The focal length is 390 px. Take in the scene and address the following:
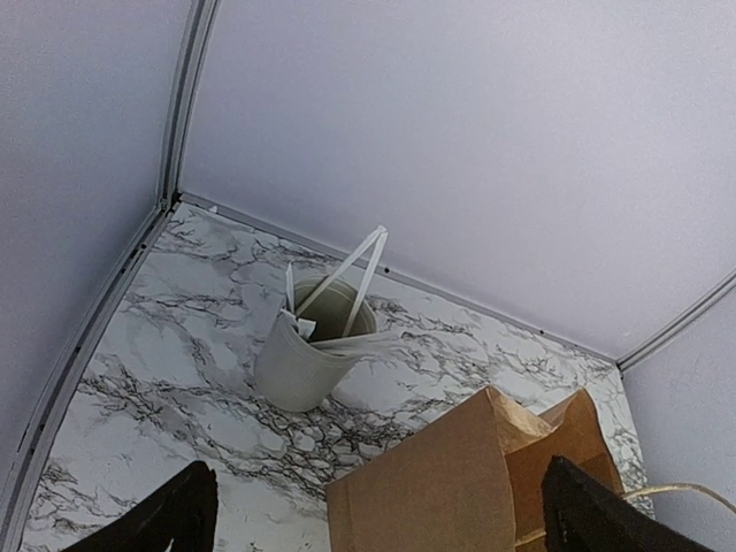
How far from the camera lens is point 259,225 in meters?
0.66

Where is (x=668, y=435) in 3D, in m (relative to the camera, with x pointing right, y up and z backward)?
(0.732, -0.378, -0.727)

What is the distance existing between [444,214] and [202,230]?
40.7cm

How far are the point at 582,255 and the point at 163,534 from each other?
787 millimetres

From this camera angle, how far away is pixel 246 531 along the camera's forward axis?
0.35 metres

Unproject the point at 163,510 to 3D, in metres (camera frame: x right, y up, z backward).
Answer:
(-0.046, -0.050, -0.067)

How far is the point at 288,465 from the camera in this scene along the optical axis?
42.7 centimetres

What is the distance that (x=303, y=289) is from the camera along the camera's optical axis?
0.44m

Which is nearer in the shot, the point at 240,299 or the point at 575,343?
the point at 240,299

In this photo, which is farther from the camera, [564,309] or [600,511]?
[564,309]

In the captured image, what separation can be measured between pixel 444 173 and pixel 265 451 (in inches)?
18.88

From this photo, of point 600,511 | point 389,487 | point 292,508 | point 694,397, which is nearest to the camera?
point 600,511

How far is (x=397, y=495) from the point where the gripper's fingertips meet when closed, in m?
0.22

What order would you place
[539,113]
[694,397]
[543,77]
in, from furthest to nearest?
[694,397] → [539,113] → [543,77]

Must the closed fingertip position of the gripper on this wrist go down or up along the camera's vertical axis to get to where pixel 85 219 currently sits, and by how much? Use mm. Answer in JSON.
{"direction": "up", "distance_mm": 132}

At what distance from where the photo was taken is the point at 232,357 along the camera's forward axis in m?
0.48

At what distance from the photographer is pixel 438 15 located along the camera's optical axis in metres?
0.42

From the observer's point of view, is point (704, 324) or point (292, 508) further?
point (704, 324)

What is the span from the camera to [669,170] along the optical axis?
0.54 m

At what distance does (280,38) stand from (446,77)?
0.783 feet

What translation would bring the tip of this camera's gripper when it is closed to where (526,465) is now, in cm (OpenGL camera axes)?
(10.5, -7.5, -14.6)

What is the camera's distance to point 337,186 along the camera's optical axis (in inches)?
24.63

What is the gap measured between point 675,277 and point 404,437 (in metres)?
0.72

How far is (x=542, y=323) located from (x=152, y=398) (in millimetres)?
790

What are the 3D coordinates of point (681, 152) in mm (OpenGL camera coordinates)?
(538, 230, -509)

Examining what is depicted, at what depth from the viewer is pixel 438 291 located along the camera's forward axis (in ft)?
2.49

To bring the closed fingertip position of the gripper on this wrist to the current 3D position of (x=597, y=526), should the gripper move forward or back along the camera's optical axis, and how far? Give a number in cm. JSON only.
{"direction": "back", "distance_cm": 3.1}
